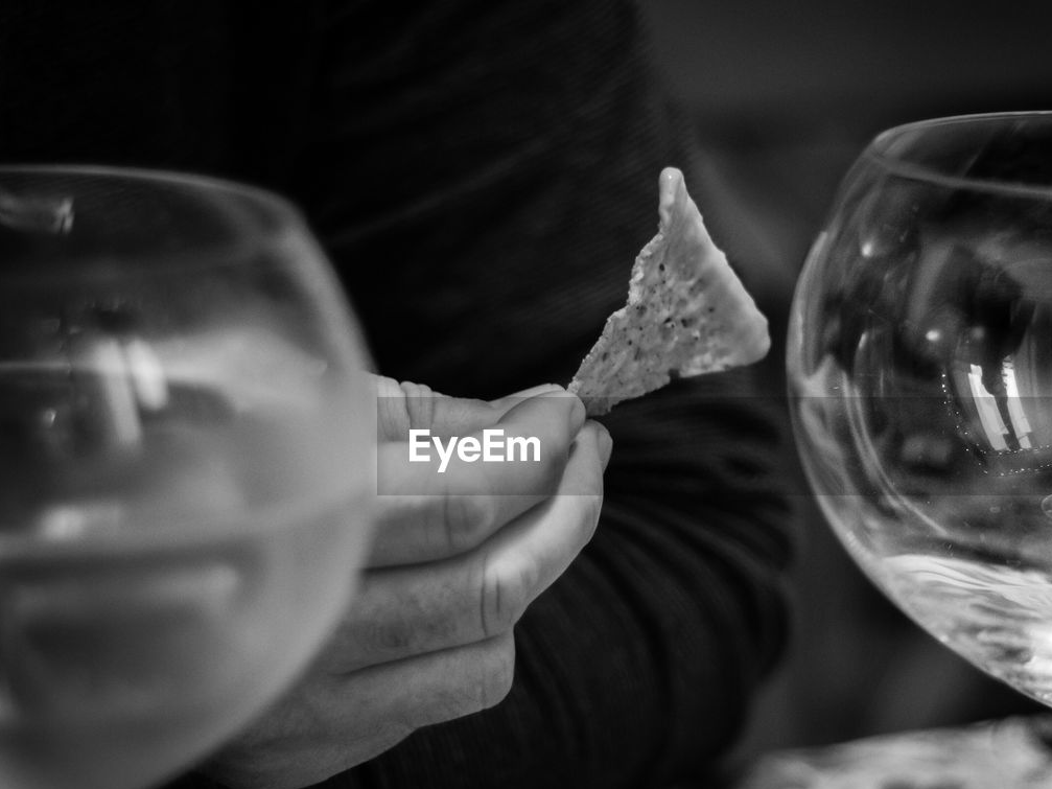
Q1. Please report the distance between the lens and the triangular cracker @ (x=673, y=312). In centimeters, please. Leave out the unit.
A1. 47.4

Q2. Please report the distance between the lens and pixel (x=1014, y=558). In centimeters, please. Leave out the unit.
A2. 49.1

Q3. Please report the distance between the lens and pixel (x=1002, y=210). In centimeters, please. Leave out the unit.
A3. 47.8

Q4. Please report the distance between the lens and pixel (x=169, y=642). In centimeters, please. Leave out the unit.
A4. 34.8

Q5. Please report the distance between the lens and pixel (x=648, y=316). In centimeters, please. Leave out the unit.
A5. 47.0

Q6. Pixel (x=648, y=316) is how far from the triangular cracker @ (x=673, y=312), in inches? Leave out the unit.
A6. 0.3

